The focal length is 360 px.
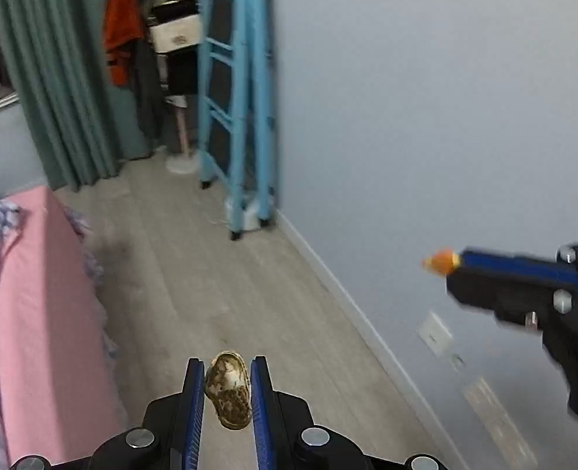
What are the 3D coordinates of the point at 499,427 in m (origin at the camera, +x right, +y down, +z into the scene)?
(0.448, 0.358, 0.562)

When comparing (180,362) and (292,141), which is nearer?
(180,362)

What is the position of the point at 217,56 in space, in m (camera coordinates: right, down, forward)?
(-0.217, -0.613, 1.102)

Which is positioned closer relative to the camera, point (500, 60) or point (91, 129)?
point (500, 60)

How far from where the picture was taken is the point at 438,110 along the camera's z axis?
573 millimetres

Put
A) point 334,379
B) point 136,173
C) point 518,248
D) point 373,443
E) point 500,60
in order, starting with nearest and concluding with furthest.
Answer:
point 500,60, point 518,248, point 373,443, point 334,379, point 136,173

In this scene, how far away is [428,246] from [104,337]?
0.933 m

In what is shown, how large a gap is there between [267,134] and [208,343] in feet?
2.228

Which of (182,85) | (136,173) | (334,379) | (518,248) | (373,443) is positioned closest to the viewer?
(518,248)

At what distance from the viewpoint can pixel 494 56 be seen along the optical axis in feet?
1.395

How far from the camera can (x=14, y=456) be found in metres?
0.323

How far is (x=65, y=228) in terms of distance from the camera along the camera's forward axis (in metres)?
0.910

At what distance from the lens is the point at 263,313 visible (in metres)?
1.120

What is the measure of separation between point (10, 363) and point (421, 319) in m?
0.833

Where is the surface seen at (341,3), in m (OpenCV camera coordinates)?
(0.134, -0.507, 0.669)

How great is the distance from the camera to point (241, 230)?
1.361 metres

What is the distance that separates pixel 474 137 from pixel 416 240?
0.275 meters

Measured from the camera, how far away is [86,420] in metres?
0.565

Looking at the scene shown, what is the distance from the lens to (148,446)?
0.063m

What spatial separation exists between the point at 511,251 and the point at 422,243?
0.222 m

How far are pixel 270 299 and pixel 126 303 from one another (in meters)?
0.489

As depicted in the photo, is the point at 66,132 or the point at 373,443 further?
the point at 66,132

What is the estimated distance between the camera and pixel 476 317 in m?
0.611
